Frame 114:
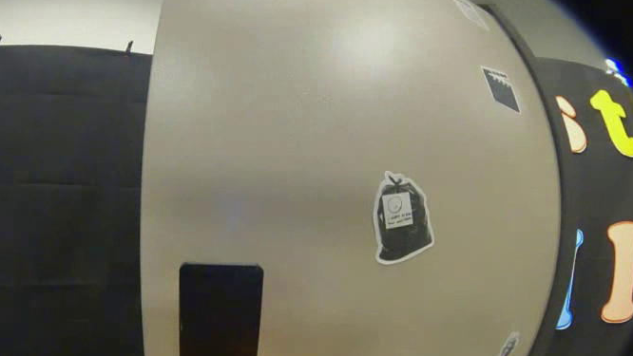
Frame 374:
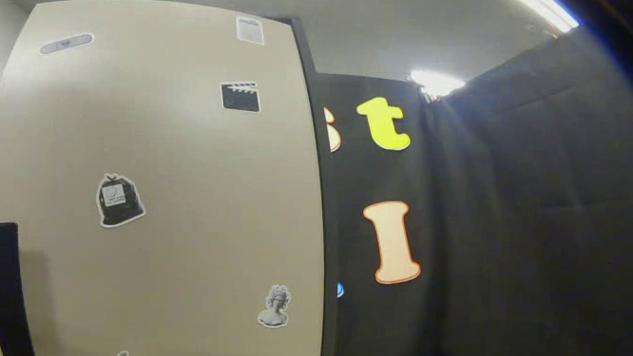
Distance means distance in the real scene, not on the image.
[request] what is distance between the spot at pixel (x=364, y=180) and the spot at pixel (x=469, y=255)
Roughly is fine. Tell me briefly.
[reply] Roughly 18 inches in a straight line.
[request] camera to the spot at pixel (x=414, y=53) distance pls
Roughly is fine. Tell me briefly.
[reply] About 57 inches.
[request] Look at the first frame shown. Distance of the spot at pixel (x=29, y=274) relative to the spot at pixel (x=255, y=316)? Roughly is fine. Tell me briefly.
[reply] approx 36 inches
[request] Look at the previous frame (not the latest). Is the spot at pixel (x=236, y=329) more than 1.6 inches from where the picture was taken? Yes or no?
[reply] yes
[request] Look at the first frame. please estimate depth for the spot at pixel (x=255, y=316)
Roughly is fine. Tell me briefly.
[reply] Looks like 4 inches.
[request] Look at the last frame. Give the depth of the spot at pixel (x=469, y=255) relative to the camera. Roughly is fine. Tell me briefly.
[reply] That's 36 inches.
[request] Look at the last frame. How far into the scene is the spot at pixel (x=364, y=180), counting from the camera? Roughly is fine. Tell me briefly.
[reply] 41 inches.
